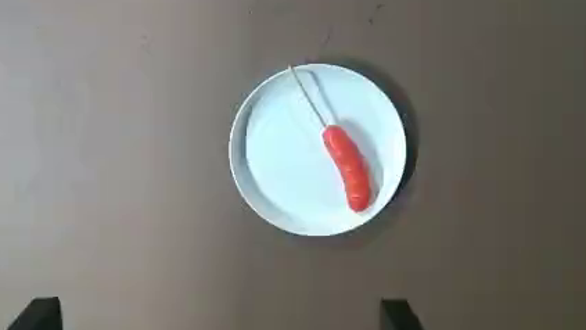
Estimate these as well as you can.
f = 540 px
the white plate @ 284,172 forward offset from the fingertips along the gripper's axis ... 42 cm.
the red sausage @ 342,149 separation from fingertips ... 40 cm.
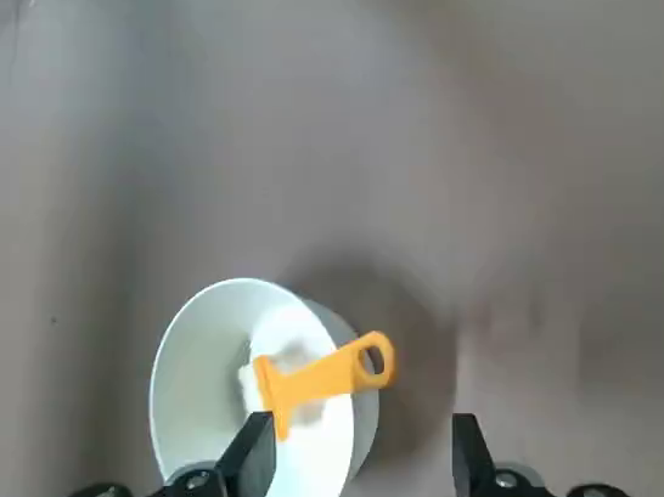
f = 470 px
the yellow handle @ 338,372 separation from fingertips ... 3 cm.
